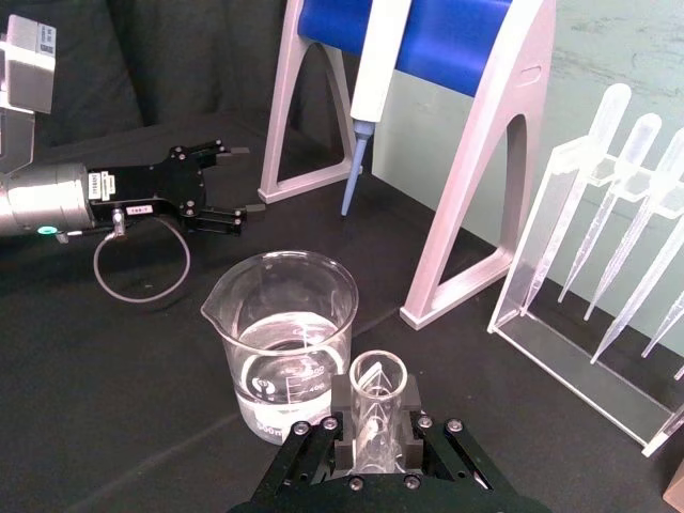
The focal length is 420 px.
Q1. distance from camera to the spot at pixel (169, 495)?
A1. 11.2 inches

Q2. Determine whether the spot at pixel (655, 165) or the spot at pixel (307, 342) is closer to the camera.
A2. the spot at pixel (307, 342)

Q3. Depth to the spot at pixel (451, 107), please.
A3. 32.4 inches

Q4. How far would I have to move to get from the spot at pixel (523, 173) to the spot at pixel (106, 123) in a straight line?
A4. 26.6 inches

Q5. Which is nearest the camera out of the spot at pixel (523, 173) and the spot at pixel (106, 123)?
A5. the spot at pixel (523, 173)

